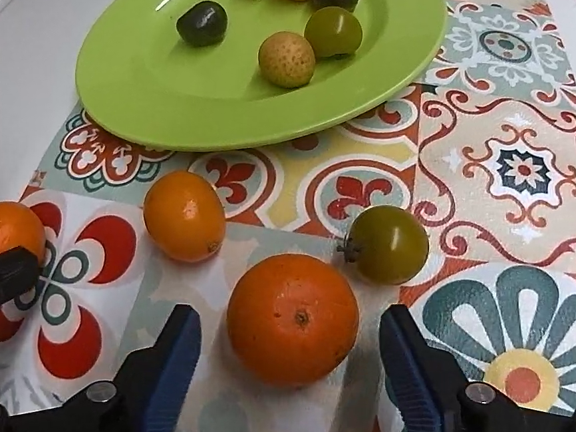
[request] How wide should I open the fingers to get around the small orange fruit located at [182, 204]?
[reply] Around 29 mm, I'd say.
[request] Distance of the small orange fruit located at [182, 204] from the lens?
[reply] The small orange fruit located at [182, 204] sits about 140 mm away.
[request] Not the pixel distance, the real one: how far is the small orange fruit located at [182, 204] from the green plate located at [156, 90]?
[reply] It's about 88 mm.
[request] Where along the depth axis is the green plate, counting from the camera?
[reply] Around 198 mm.
